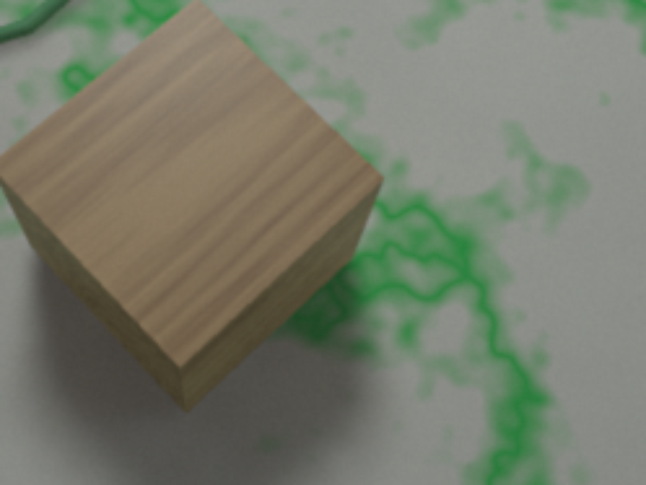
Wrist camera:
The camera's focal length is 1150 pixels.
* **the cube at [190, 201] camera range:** 15.6 cm
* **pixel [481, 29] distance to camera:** 21.1 cm
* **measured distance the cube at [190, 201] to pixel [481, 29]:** 8.0 cm
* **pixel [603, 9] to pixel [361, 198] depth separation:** 5.7 cm
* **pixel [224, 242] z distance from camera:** 15.4 cm
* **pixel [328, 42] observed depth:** 20.7 cm
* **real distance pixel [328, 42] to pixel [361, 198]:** 5.8 cm
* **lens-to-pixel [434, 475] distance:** 18.6 cm
